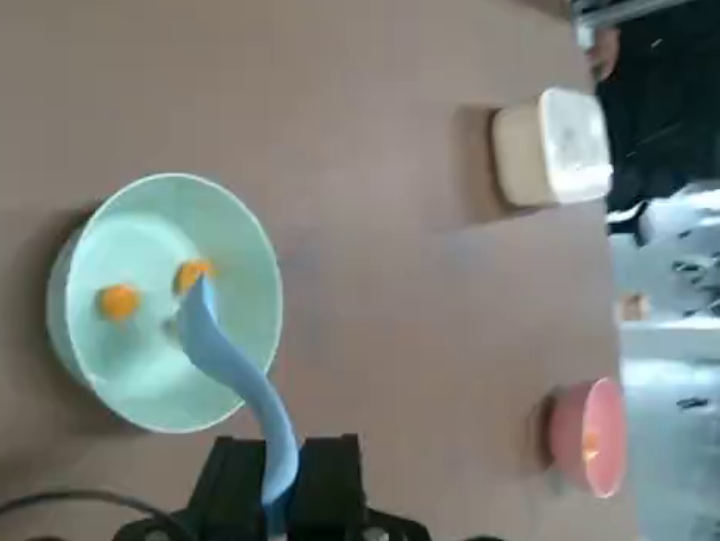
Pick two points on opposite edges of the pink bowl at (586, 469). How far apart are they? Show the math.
Physical span ≈ 11.7 cm
Edge pixels: (587, 382), (587, 490)
Span in the image = 490 - 382 = 108 px
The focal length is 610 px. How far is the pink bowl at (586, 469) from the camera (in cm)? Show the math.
Depth = focal length * physical span / span in the image = 610 * 11.7 / 108 = 66.1 cm
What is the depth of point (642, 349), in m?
2.545
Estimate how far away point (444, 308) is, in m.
0.545
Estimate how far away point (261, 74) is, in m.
0.391
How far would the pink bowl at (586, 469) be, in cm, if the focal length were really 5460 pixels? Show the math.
Depth = focal length * physical span / span in the image = 5460 * 11.7 / 108 = 591.5 cm
